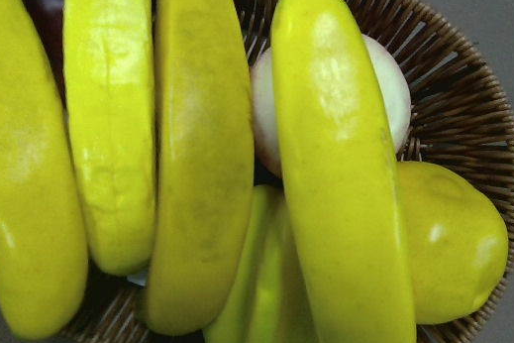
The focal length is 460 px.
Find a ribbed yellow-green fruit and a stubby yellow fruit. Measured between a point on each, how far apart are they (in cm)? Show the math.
Ribbed yellow-green fruit: at (109, 69), depth ≈ 18.3 cm
Stubby yellow fruit: at (457, 230), depth ≈ 19.0 cm
Offset in the image plane ≈ 15.6 cm
Depth offset = 19.0 - 18.3 = 0.7 cm
Straight-line distance = √(offset in the image plane² + depth offset²) = √(15.6² + 0.7²) = 15.6 cm
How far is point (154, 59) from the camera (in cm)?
19.6
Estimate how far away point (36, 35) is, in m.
0.199
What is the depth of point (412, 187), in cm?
20.4
